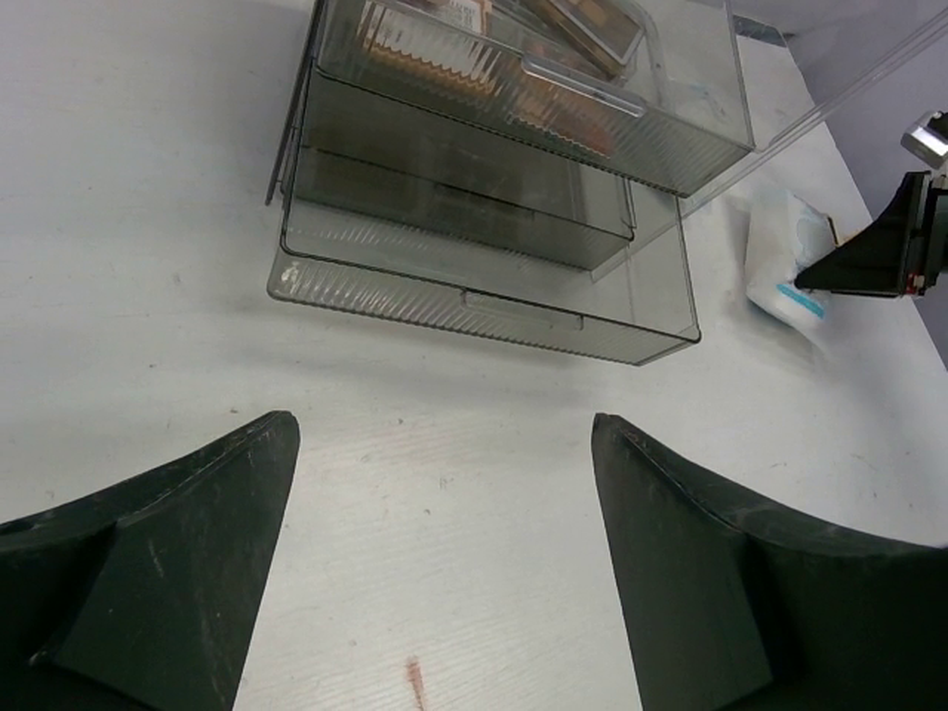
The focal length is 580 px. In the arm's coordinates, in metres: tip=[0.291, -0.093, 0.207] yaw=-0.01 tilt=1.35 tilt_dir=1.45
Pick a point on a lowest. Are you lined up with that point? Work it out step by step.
Lowest: pixel (474, 304)
Spot straight below the gripper: (297, 530)
Gap right in the image ≈ 0.057 m
Gap up in the image ≈ 0.101 m
Image right, in the arm's axes = (cos(yaw), sin(yaw)) = (cos(-0.01), sin(-0.01)) = (1.000, -0.010)
Image up, in the arm's axes = (-sin(yaw), cos(yaw)) = (0.010, 1.000)
Move = gap right * image right + gap up * image up = 0.057 * (1.000, -0.010) + 0.101 * (0.010, 1.000) = (0.058, 0.100) m
Goal = tip + move = (0.291, -0.093) + (0.058, 0.100) = (0.349, 0.007) m
Distance to move = sqrt(0.058^2 + 0.100^2) = 0.116 m
Lined up (within 0.02 m)? 0.116 >= 0.02, so no
